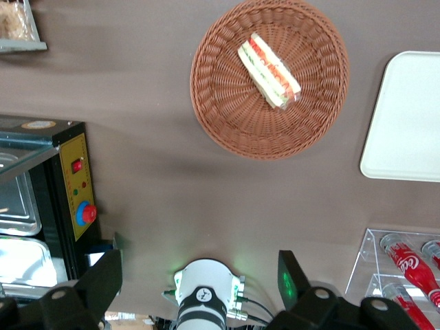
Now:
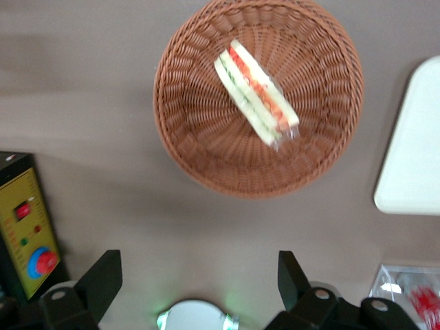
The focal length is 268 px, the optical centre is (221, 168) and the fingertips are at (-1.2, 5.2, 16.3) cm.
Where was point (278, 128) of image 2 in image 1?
[285, 94]
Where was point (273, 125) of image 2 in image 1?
[281, 92]
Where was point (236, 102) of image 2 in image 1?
[254, 77]
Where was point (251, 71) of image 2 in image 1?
[266, 55]
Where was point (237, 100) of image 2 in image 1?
[255, 76]
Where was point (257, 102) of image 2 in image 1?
[270, 76]
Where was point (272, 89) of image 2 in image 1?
[281, 67]
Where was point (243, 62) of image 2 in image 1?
[260, 48]
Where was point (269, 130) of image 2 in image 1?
[278, 96]
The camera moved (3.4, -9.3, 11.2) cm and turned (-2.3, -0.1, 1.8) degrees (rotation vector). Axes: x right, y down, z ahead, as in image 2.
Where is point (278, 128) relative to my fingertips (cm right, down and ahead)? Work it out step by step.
Same point in image 1: (285, 94)
Lens distortion: small
With the camera's turn undone = (285, 94) rotated by (2.3, 0.1, -1.8) degrees = (284, 80)
Shift in y = 80 − 128 = -48 px
Pixels from centre = 80 − 168 = -88 px
Depth = (focal length × move down − pixels from centre × move ahead) / shift = (268 × (-9.3) − (-88) × 11.2) / (-48) = (-2492.4 − (-985.6)) / (-48) = -1506.8 / (-48) = 31.4 cm
Right of the camera = (x − centre x) × depth / focal length = (278 − 221) × 31.4 / 268 = 6.7 cm
Down from the camera = (y − centre y) × depth / focal length = (128 − 168) × 31.4 / 268 = -4.7 cm
From the fingertips = (right, down, depth) − fingertips = (6.7, -4.7, 31.4) − (-1.2, 5.2, 16.3) = (7.9, -9.9, 15.1) cm
Is that point where the fingertips would close? no
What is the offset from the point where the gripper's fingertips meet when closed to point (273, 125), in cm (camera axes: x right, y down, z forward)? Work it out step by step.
Same point in image 1: (281, 92)
Lens distortion: small
With the camera's turn undone = (281, 92) rotated by (2.3, 0.1, -1.8) degrees = (280, 78)
Shift in y = 78 − 125 = -47 px
Pixels from centre = 78 − 168 = -90 px
Depth = (focal length × move down − pixels from centre × move ahead) / shift = (268 × (-9.3) − (-90) × 11.2) / (-47) = (-2492.4 − (-1008)) / (-47) = -1484.4 / (-47) = 31.6 cm
Right of the camera = (x − centre x) × depth / focal length = (273 − 221) × 31.6 / 268 = 6.1 cm
Down from the camera = (y − centre y) × depth / focal length = (125 − 168) × 31.6 / 268 = -5.1 cm
From the fingertips = (right, down, depth) − fingertips = (6.1, -5.1, 31.6) − (-1.2, 5.2, 16.3) = (7.3, -10.3, 15.3) cm
Is that point where the fingertips would close? no
